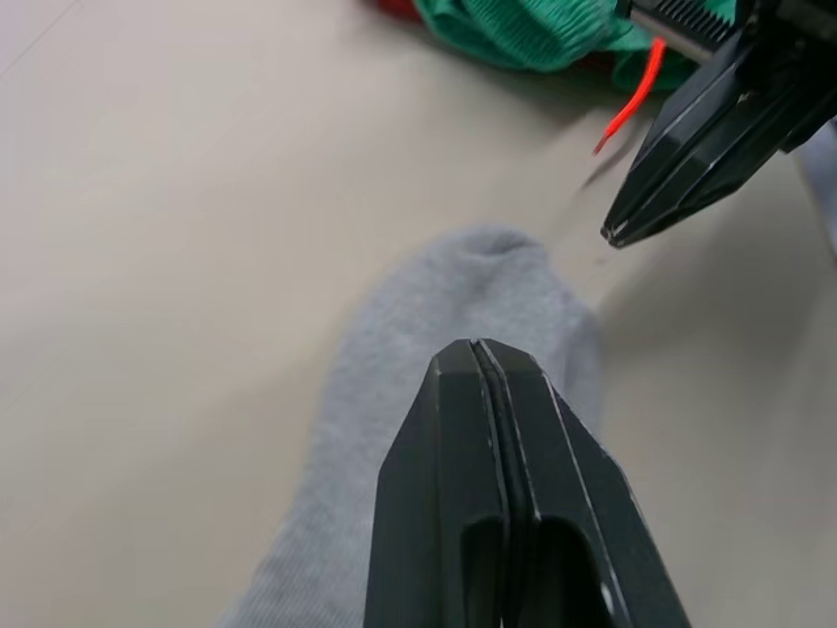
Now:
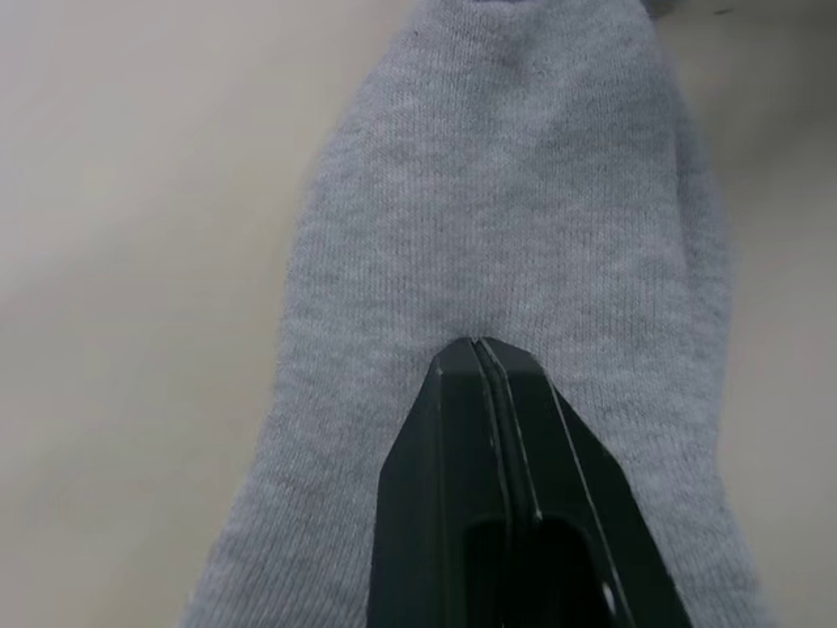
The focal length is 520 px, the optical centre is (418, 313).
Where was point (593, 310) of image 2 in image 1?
hidden
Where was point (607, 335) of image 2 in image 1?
hidden
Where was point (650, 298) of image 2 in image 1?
hidden
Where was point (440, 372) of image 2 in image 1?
on the gripper
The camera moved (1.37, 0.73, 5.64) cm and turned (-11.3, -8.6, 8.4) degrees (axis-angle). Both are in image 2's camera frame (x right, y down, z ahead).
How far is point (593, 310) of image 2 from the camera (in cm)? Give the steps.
Match in image 1: hidden, so can't triangulate
Depth ≈ 9.6 cm
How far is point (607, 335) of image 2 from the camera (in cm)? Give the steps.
Match in image 1: hidden, so can't triangulate
Depth ≈ 9.3 cm
